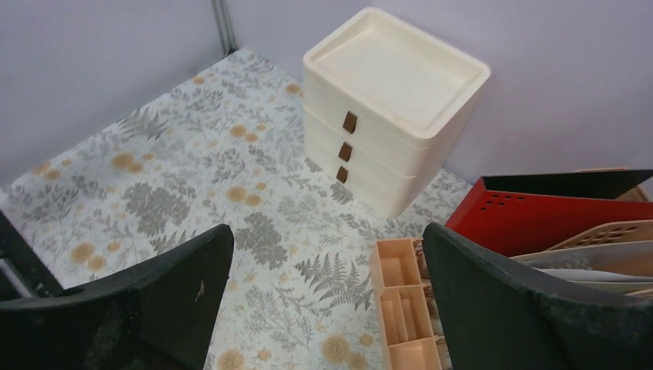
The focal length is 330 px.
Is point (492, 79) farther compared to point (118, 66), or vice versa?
point (118, 66)

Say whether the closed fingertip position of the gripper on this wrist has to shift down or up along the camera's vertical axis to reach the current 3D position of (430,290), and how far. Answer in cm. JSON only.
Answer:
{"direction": "down", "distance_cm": 14.9}

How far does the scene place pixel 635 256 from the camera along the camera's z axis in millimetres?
385

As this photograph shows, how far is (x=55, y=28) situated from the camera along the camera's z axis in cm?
65.5

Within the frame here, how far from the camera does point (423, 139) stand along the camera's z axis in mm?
494

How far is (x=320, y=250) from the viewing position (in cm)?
65.4

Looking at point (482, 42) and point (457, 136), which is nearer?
point (482, 42)

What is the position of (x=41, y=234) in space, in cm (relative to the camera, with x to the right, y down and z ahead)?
(-55.9, 8.9, 63.8)

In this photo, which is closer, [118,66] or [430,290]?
[430,290]

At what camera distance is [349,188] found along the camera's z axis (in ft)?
2.388

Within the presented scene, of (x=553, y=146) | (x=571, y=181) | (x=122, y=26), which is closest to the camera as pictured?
(x=571, y=181)

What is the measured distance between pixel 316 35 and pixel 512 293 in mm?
804

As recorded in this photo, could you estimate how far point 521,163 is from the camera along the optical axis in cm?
65.3

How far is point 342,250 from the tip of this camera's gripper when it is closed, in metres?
0.518

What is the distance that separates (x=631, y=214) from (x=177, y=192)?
755 mm

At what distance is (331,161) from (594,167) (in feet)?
1.557

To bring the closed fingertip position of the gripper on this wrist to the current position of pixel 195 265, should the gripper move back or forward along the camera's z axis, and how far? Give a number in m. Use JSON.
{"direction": "back", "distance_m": 0.042}

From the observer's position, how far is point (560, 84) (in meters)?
0.519

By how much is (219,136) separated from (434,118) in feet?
1.672

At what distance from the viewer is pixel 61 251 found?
2.043 feet

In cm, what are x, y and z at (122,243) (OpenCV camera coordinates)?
(-40.1, 10.6, 63.8)

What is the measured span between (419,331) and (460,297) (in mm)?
475

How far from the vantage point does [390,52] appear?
0.617 meters

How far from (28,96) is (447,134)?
2.748 feet

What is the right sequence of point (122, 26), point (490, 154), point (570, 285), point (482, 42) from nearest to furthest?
1. point (570, 285)
2. point (482, 42)
3. point (490, 154)
4. point (122, 26)

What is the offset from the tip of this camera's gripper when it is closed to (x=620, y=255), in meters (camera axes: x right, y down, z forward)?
(0.331, 0.057, 0.225)

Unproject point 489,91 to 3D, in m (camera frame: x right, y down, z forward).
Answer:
(0.289, -0.176, 0.600)
